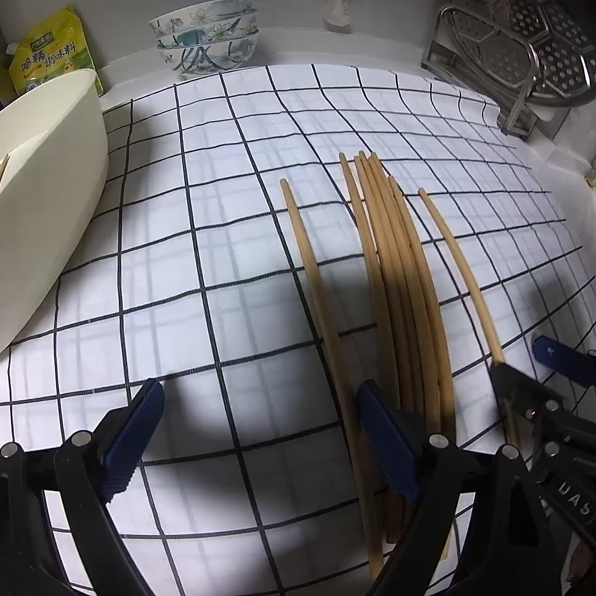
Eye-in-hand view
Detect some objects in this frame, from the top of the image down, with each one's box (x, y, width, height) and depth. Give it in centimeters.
1. wooden chopstick: [339, 153, 59, 243], 11.8 cm
2. wooden chopstick: [354, 155, 60, 389], 14.4 cm
3. wooden chopstick: [369, 156, 72, 276], 11.1 cm
4. wooden chopstick: [388, 176, 68, 267], 11.4 cm
5. wooden chopstick: [280, 179, 103, 400], 10.5 cm
6. wooden chopstick: [418, 188, 103, 260], 12.8 cm

